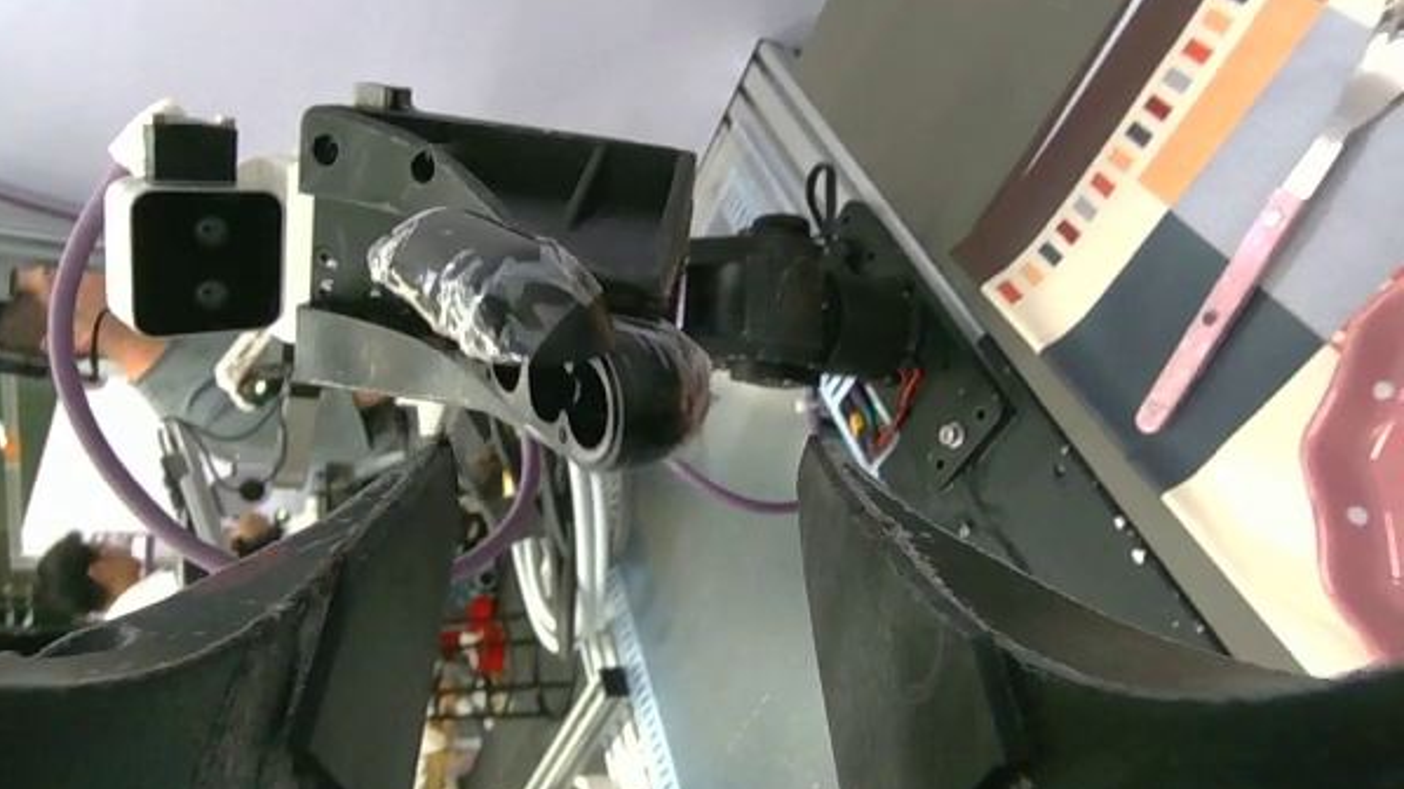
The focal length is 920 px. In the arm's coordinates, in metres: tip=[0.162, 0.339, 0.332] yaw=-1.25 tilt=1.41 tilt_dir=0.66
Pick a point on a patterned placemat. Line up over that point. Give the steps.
Patterned placemat: at (1104, 243)
Spot straight below the gripper: (629, 463)
Gap right in the picture ≈ -0.125 m, ignoring height (the point only appears right of the landing spot because of the viewpoint)
Gap up in the picture ≈ 0.157 m
Picture right, in the arm's axes = (cos(yaw), sin(yaw)) = (cos(-1.25), sin(-1.25)) = (0.315, -0.949)
Picture up, in the arm's axes = (-sin(yaw), cos(yaw)) = (0.949, 0.315)
Move = gap right × picture right + gap up × picture up = -0.125 × (0.315, -0.949) + 0.157 × (0.949, 0.315) = (0.110, 0.168) m
Target = tip + move = (0.162, 0.339) + (0.110, 0.168) = (0.272, 0.507) m
Length of the move = √(0.110² + 0.168²) = 0.201 m
Lined up to begin with (within 0.02 m)? 0.201 ≥ 0.02, so no
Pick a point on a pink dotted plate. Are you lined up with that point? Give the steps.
Pink dotted plate: at (1353, 437)
Spot straight below the gripper: (629, 463)
Gap right in the picture ≈ -0.033 m, ignoring height (the point only appears right of the landing spot because of the viewpoint)
Gap up in the picture ≈ 0.041 m
Picture right, in the arm's axes = (cos(yaw), sin(yaw)) = (cos(-1.25), sin(-1.25)) = (0.315, -0.949)
Picture up, in the arm's axes = (-sin(yaw), cos(yaw)) = (0.949, 0.315)
Move = gap right × picture right + gap up × picture up = -0.033 × (0.315, -0.949) + 0.041 × (0.949, 0.315) = (0.029, 0.044) m
Target = tip + move = (0.162, 0.339) + (0.029, 0.044) = (0.191, 0.383) m
Length of the move = √(0.029² + 0.044²) = 0.053 m
Lined up (within 0.02 m)? 0.053 ≥ 0.02, so no
